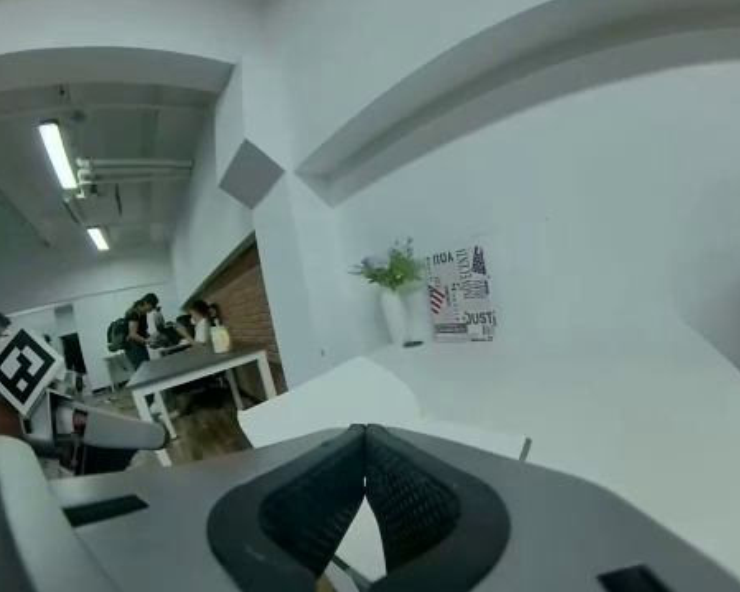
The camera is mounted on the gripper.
Let me know the depth of the point at (177, 223). (in metres)
Answer:
3.50 metres.
How far away from the viewer does the point at (159, 287) sit, in metres?
Answer:
Maybe 3.99 metres.
Assess if the point at (340, 353) is at a larger distance from the camera than the point at (584, 355).
Answer:
Yes
Of the point at (411, 144) and the point at (183, 289), which one is farther from the camera?
Answer:
That's the point at (183, 289).
